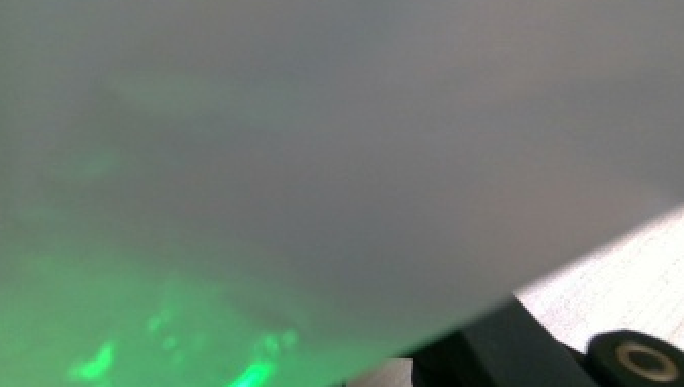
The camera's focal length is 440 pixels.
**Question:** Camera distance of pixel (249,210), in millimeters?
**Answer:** around 98 millimeters

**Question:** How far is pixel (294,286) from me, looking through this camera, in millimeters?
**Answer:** around 90 millimeters

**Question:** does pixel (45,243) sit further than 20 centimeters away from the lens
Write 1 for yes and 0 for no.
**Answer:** 0

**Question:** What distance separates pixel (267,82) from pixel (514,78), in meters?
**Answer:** around 0.066 meters

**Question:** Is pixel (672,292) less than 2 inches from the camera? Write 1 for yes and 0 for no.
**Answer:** 0

